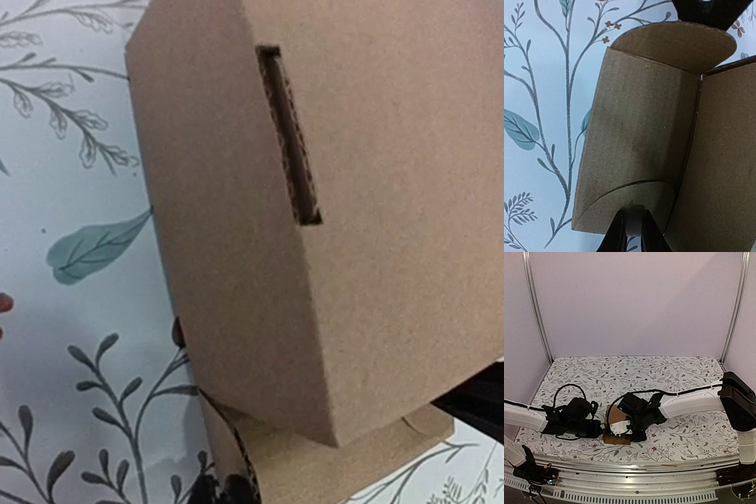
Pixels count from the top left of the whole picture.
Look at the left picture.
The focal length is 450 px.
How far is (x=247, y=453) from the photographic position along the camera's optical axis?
0.401ft

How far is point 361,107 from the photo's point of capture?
0.076m

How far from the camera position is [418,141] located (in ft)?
0.269

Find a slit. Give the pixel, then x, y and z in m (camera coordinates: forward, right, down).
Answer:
(289, 132), at (0.069, 0.006, -0.019)

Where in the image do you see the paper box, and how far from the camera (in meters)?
(393, 219), 0.076 meters

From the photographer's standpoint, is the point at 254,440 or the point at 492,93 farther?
the point at 254,440

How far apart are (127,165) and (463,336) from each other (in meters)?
0.093

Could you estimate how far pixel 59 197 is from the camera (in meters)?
0.108

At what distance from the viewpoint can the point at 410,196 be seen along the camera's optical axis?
0.078 metres

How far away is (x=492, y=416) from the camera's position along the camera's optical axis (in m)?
0.133

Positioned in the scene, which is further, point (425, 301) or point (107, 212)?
point (107, 212)

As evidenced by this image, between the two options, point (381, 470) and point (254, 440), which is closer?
point (254, 440)

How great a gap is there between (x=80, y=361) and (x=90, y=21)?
0.320 ft

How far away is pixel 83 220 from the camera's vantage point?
0.363 feet

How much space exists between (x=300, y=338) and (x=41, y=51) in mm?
104

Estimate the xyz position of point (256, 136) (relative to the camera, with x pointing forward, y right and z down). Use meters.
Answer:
(0.072, 0.001, -0.019)

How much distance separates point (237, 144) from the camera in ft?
0.251

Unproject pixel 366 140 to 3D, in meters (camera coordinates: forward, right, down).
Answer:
(0.075, 0.020, -0.019)

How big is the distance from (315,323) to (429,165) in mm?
41
